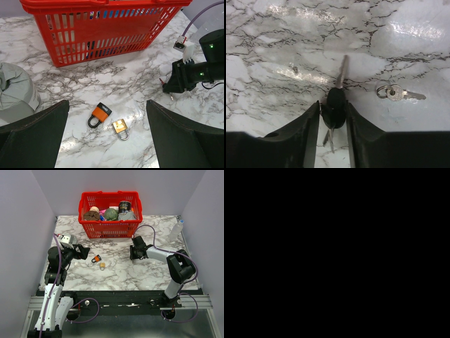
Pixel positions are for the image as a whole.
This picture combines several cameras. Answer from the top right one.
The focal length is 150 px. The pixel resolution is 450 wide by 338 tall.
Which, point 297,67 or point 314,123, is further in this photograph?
point 297,67

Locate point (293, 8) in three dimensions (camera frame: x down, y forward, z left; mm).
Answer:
(-65, 131, 38)

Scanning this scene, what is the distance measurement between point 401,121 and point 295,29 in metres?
0.134

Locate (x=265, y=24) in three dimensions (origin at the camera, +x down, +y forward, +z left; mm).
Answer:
(-55, 140, 67)

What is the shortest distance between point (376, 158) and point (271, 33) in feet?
0.470

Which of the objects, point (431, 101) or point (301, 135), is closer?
point (301, 135)

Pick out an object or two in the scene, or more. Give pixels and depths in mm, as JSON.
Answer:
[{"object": "marble table", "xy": [272, 51], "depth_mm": 147}]

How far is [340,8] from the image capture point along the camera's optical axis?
0.124 m

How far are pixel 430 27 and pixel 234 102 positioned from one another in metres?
0.214

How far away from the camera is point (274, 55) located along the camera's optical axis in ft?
0.487

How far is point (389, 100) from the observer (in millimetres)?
143

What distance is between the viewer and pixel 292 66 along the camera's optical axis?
5.86 inches

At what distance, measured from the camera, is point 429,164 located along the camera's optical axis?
29 millimetres

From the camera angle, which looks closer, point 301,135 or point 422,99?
point 301,135

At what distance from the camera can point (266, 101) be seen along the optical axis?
0.168 metres

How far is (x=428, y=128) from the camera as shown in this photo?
14.5cm

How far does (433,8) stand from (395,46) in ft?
0.124

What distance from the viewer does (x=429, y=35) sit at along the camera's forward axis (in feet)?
0.391
